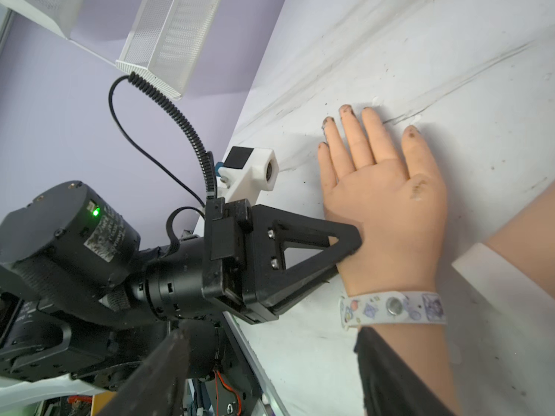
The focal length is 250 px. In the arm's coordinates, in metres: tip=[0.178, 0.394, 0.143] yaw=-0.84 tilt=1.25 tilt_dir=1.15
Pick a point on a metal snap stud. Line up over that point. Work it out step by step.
Metal snap stud: at (393, 306)
Going straight down, the gripper lands at: (424, 357)
Gap right in the image ~ 0.012 m (measured parallel to the ground, though from here the point appears left of the landing spot)
Gap up in the image ~ 0.020 m
Image right, in the arm's axes = (cos(yaw), sin(yaw)) = (cos(-0.84), sin(-0.84)) = (0.667, -0.745)
Image up, in the arm's axes = (-sin(yaw), cos(yaw)) = (0.745, 0.667)
Move = gap right * image right + gap up * image up = 0.012 * (0.667, -0.745) + 0.020 * (0.745, 0.667) = (0.023, 0.004) m
Goal = tip + move = (0.178, 0.394) + (0.023, 0.004) = (0.201, 0.398) m
Length of the move = sqrt(0.023**2 + 0.004**2) = 0.023 m
Lined up already (within 0.02 m)? 0.023 >= 0.02, so no
